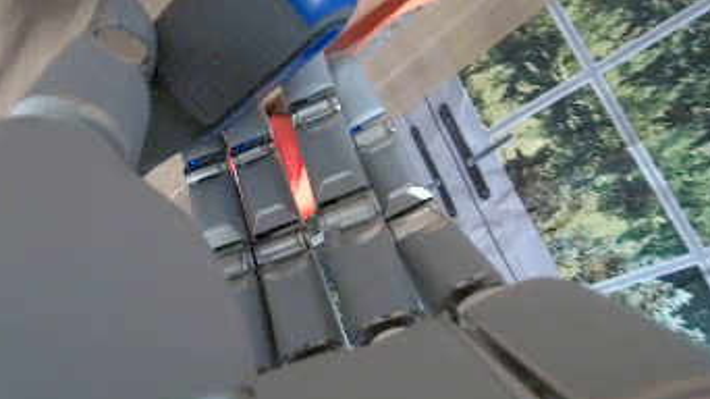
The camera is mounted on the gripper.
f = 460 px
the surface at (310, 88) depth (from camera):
13.1 centimeters
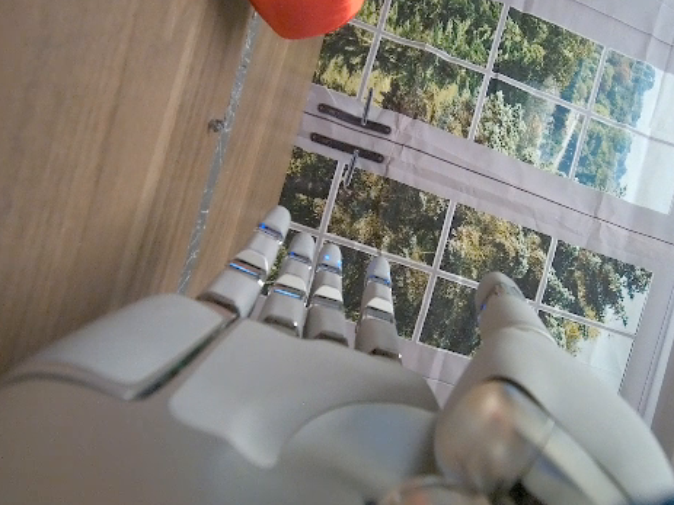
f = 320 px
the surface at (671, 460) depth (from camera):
51.8 centimeters
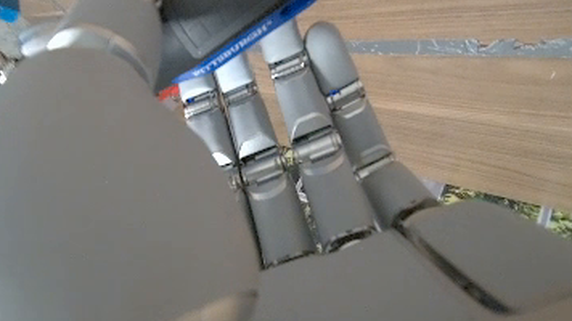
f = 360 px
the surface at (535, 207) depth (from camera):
49.0 centimeters
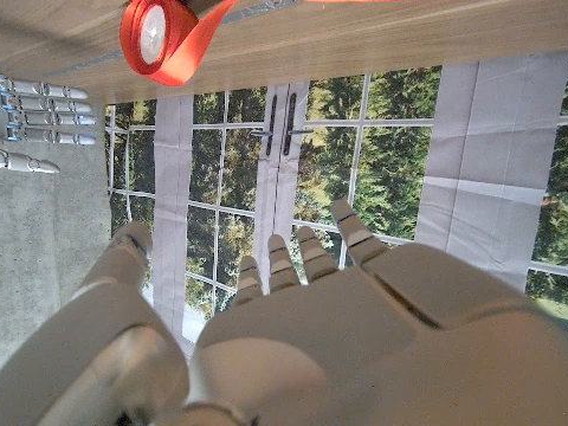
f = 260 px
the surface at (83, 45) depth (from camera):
42.0 centimeters
